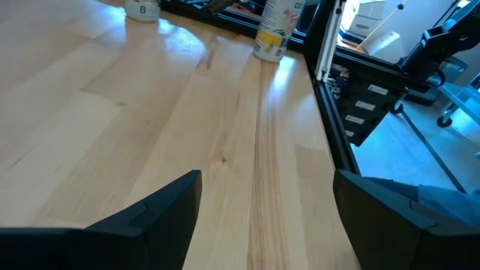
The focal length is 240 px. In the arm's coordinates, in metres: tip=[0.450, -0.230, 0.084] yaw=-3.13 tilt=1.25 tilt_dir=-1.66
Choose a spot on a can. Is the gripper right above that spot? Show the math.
Can: at (282, 10)
Spot straight below the gripper: (217, 263)
Error right in the image ~ 0.048 m
Error up in the image ~ 0.340 m
Image right, in the arm's axes = (cos(yaw), sin(yaw)) = (cos(-3.13), sin(-3.13)) = (-1.000, -0.012)
Image up, in the arm's axes = (-sin(yaw), cos(yaw)) = (0.012, -1.000)
Move = error right * image right + error up * image up = 0.048 * (-1.000, -0.012) + 0.340 * (0.012, -1.000) = (-0.044, -0.341) m
New position = tip + move = (0.450, -0.230) + (-0.044, -0.341) = (0.406, -0.571) m
Distance to move = sqrt((-0.044)**2 + (-0.341)**2) = 0.344 m
Lined up (within 0.02 m)? 0.344 >= 0.02, so no
